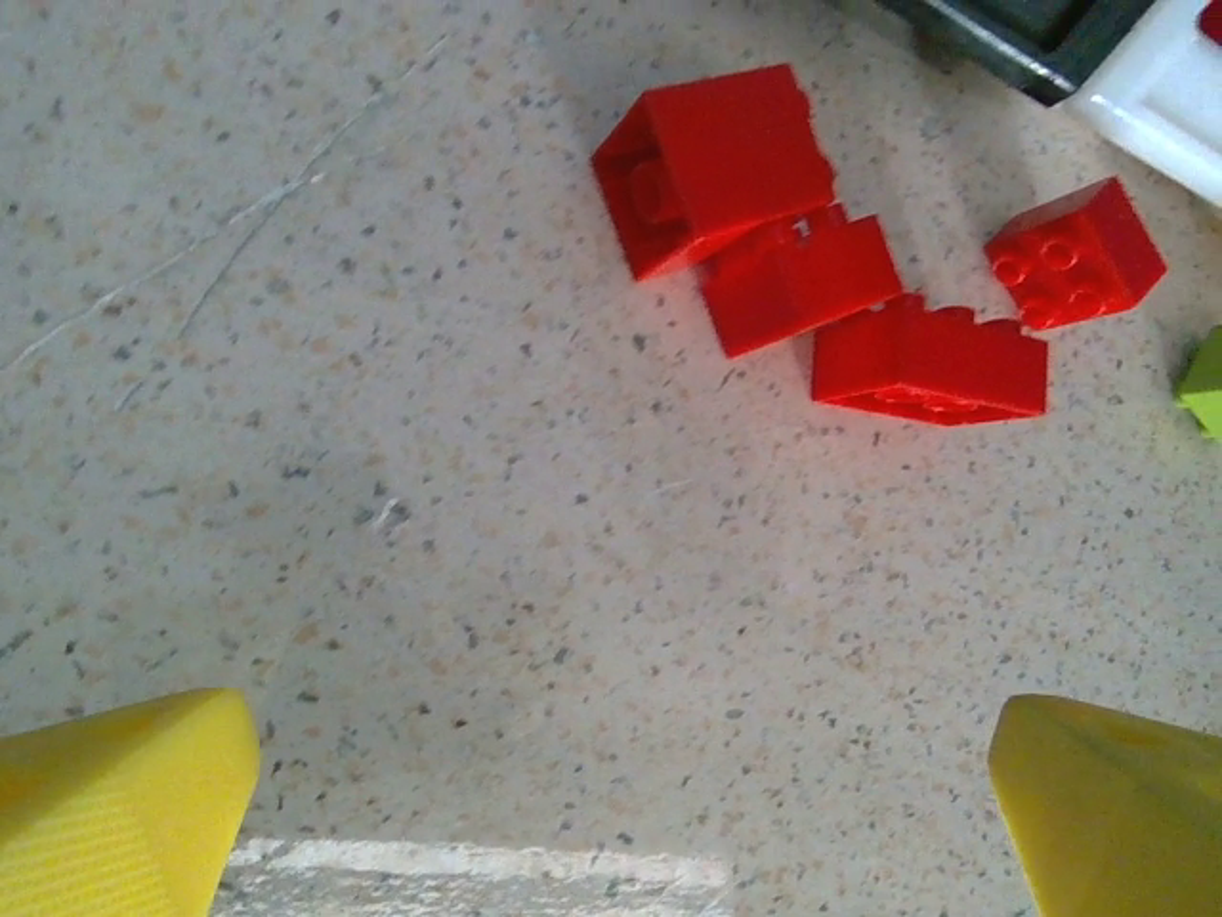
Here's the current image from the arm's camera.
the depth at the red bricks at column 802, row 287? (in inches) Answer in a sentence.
From the lens, the red bricks at column 802, row 287 is about 6 in away.
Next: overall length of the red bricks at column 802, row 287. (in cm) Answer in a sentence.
At full length, the red bricks at column 802, row 287 measures close to 4 cm.
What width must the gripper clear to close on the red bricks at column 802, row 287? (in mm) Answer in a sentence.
The width of the red bricks at column 802, row 287 is 24 mm.
